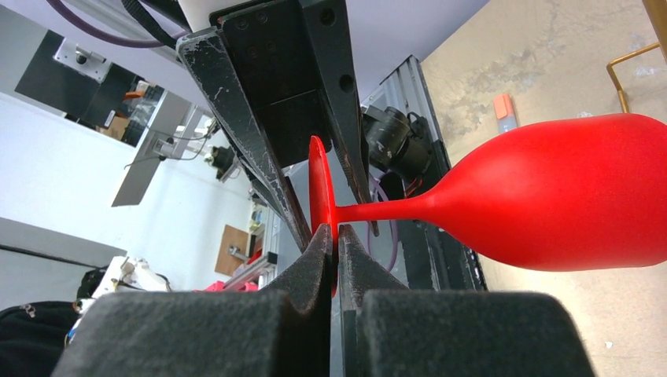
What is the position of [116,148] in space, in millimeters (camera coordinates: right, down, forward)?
(-1636, -336, 2471)

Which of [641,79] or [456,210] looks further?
[641,79]

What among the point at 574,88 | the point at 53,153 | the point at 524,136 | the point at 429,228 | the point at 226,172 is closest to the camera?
the point at 524,136

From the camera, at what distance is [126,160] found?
8.182 ft

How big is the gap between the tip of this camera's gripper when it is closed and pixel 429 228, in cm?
39.6

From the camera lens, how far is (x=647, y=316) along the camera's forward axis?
0.295 meters

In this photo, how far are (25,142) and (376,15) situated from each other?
2523 mm

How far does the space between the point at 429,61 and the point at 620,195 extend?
649 mm

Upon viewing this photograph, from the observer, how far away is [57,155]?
2.215m

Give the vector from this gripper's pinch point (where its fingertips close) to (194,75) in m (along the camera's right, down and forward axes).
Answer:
(-0.067, -0.071, 0.010)

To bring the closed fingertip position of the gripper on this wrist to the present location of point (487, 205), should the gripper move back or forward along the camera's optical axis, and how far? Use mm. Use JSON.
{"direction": "back", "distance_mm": 25}

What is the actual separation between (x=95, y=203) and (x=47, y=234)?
12.18 inches

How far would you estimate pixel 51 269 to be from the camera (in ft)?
7.346

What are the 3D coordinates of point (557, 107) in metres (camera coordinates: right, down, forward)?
(0.278, -0.110, 0.433)

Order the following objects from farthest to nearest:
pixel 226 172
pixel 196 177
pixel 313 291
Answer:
pixel 196 177 > pixel 226 172 > pixel 313 291

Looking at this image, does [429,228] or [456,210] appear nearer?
[456,210]

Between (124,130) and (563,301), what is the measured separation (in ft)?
10.072

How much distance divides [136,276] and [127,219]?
1555mm

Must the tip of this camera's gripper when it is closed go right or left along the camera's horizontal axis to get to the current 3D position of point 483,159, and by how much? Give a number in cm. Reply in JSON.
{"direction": "right", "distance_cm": 5.7}

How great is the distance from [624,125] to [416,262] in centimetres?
41.8

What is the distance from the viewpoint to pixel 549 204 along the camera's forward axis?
11.3 centimetres

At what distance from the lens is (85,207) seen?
7.303 feet

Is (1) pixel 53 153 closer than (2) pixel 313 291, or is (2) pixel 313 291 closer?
(2) pixel 313 291

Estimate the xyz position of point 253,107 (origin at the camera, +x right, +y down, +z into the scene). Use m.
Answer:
(-0.048, -0.049, 0.191)

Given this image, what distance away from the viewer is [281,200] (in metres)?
0.174

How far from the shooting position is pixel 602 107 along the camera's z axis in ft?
1.277

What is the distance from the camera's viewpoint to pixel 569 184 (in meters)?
0.110
